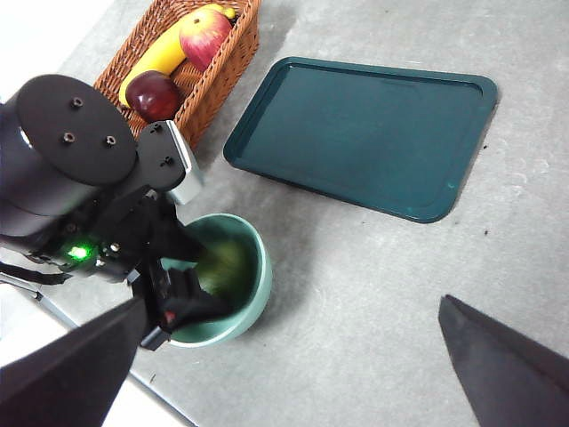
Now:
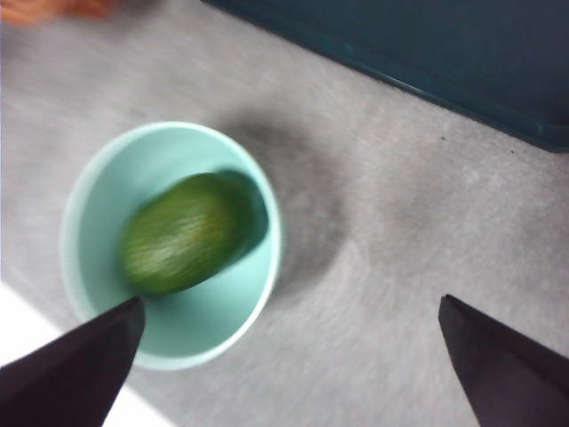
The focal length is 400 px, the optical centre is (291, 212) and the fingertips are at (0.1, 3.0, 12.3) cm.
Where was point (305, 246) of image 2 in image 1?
[286, 292]
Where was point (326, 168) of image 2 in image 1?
[299, 245]
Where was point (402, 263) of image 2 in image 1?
[345, 295]
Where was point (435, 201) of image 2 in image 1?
[361, 257]
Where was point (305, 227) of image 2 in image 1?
[287, 281]
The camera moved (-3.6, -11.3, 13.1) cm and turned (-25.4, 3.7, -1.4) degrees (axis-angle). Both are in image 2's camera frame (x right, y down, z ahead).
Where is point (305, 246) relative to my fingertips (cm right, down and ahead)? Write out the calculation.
Match in image 1: (286, 292)
Lens distortion: small
Without the rotation = (286, 292) rotated by (25.4, -3.7, 1.4) degrees = (260, 111)
Shift in y = 111 - 246 = -135 px
Pixels from centre = 111 - 212 = -101 px
Depth = (focal length * move down - pixels from centre * move ahead) / shift = (400 * (-11.3) - (-101) * 13.1) / (-135) = (-4520 - (-1323.1)) / (-135) = -3196.9 / (-135) = 23.7 cm
Right of the camera = (x - centre x) * depth / focal length = (305 - 291) * 23.7 / 400 = 0.8 cm
Down from the camera = (y - centre y) * depth / focal length = (246 - 212) * 23.7 / 400 = 2.0 cm
From the fingertips = (right, down, depth) - fingertips = (0.8, 2.0, 23.7) - (0.1, 3.0, 12.3) = (0.7, -1.0, 11.4) cm
Between the fingers? no
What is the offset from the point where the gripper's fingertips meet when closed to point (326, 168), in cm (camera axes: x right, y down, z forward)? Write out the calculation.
Match in image 1: (299, 245)
Lens distortion: small
Without the rotation = (299, 245) rotated by (25.4, -3.7, 1.4) degrees = (274, 61)
Shift in y = 61 - 168 = -107 px
Pixels from centre = 61 - 212 = -151 px
Depth = (focal length * move down - pixels from centre * move ahead) / shift = (400 * (-11.3) - (-151) * 13.1) / (-107) = (-4520 - (-1978.1)) / (-107) = -2541.9 / (-107) = 23.8 cm
Right of the camera = (x - centre x) * depth / focal length = (326 - 291) * 23.8 / 400 = 2.1 cm
Down from the camera = (y - centre y) * depth / focal length = (168 - 212) * 23.8 / 400 = -2.6 cm
From the fingertips = (right, down, depth) - fingertips = (2.1, -2.6, 23.8) - (0.1, 3.0, 12.3) = (2.0, -5.6, 11.5) cm
Between the fingers? no
